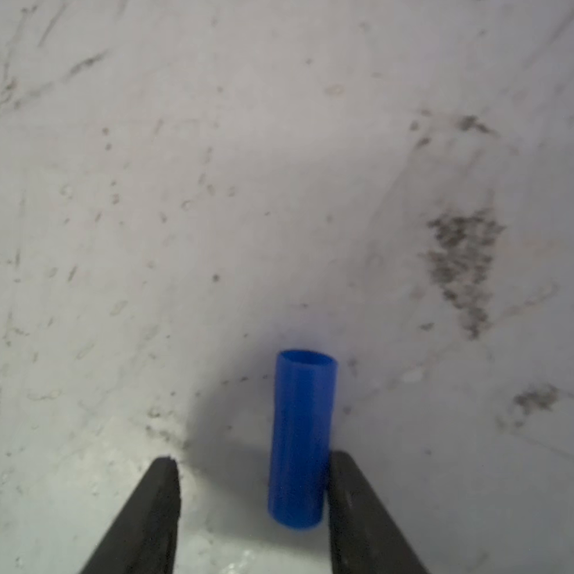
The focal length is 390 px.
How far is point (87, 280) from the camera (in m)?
0.106
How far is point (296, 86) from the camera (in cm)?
9.4
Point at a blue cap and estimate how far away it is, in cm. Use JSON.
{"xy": [305, 370], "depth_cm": 8.7}
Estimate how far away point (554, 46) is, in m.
0.084
